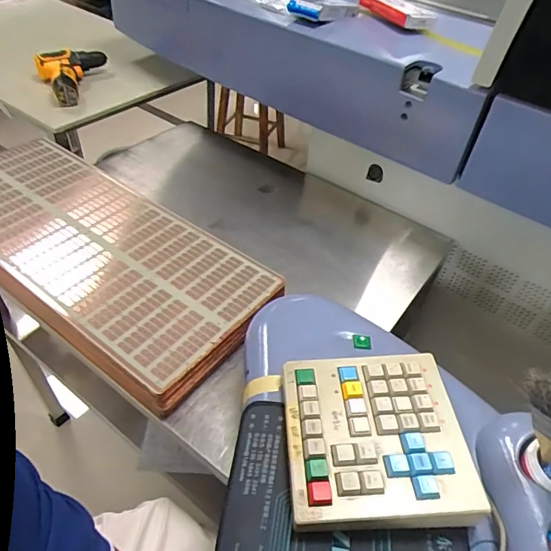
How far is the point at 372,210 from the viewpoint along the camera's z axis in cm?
93.5

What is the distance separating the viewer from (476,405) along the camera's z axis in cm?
46.6

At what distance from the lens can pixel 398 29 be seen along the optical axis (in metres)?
0.79

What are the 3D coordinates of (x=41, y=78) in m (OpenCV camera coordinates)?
(-0.538, -0.452, 1.015)

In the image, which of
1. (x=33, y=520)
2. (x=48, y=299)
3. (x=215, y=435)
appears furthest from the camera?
(x=48, y=299)

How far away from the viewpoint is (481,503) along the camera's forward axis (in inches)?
14.08

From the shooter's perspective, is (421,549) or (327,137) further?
(327,137)

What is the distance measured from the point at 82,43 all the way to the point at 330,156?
2.263 feet

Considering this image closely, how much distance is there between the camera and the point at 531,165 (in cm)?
64.7

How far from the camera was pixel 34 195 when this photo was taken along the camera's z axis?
75.8 cm

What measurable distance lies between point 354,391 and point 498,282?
0.54 meters

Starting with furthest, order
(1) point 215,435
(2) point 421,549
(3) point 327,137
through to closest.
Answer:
(3) point 327,137, (1) point 215,435, (2) point 421,549

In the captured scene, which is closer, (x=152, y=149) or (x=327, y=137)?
(x=327, y=137)

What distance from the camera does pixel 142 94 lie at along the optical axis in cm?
101.3

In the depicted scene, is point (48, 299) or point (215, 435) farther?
point (48, 299)

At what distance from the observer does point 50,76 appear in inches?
39.33

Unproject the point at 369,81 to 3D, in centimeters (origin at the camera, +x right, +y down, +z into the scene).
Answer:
(15.6, -32.2, 73.5)

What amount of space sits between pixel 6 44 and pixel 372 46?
2.815ft

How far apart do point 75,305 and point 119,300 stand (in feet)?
0.19

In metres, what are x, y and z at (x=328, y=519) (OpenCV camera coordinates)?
(0.042, 0.194, 0.352)

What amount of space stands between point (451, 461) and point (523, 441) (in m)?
0.07

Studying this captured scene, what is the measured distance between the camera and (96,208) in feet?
2.45

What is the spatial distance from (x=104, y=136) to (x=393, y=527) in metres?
1.44
